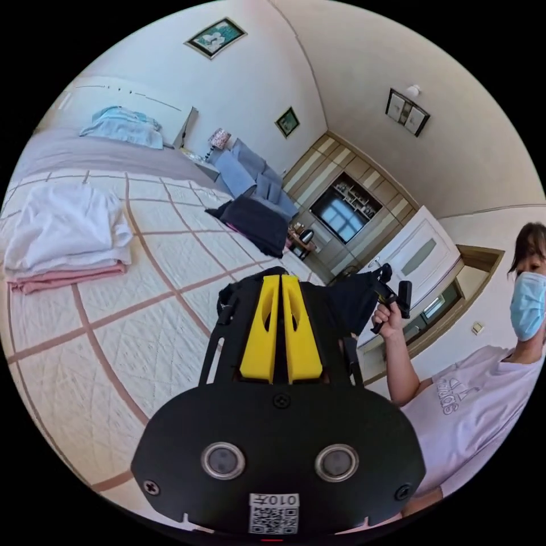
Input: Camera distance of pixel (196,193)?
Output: Approx. 69.8 cm.
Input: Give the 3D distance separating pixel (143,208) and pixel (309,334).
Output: Approx. 56.7 cm.
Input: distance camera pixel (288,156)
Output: Approx. 288.2 cm.
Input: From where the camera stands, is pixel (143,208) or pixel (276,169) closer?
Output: Pixel (143,208).
